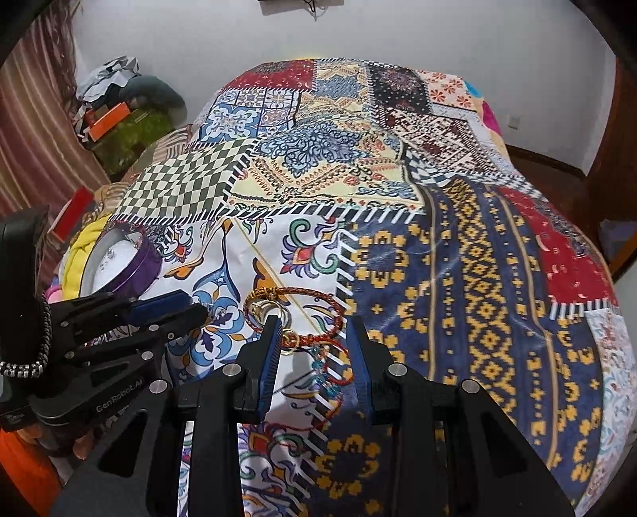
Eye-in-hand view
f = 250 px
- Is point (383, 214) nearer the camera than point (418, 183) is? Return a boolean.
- True
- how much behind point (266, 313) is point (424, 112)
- 26.0 centimeters
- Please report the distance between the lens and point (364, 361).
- 8.5 centimeters
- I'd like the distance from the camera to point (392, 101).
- 44.4 centimeters
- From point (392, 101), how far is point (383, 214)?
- 44.1 centimeters
